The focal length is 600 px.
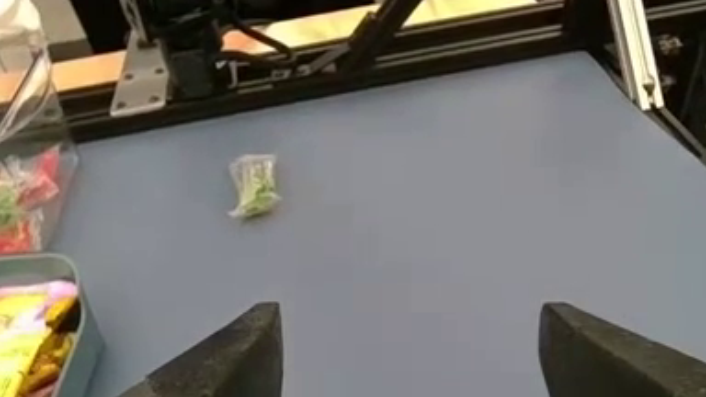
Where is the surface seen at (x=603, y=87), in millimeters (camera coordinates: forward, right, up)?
(517, 216, 95)

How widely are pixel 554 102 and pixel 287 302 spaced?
29.1cm

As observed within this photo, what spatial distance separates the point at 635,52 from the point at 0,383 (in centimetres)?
50.7

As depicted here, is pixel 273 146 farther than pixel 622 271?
Yes

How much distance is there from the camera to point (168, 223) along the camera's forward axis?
448 mm

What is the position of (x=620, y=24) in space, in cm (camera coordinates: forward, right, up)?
(50.7, 22.5, 14.6)

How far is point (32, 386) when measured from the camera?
1.025ft

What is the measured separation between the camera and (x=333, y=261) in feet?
1.30

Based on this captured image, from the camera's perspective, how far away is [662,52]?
60.6 centimetres

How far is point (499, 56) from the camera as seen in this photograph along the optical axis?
1.851ft

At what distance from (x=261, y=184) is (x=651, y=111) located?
0.32 metres

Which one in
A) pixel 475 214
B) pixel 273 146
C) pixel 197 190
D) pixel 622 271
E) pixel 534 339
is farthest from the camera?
pixel 273 146

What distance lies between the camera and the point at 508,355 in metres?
0.33

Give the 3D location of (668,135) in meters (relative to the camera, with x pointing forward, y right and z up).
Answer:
(0.458, 0.242, 0.048)

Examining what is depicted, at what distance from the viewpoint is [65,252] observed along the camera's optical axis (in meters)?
0.44

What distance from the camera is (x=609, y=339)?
0.280ft

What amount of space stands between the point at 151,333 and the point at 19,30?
1.31 m

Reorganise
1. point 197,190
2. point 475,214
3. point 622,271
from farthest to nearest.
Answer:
point 197,190, point 475,214, point 622,271

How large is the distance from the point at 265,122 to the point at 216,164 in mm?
67

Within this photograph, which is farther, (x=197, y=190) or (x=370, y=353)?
(x=197, y=190)

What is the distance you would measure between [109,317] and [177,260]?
5.9 cm

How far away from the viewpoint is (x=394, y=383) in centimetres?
32.2
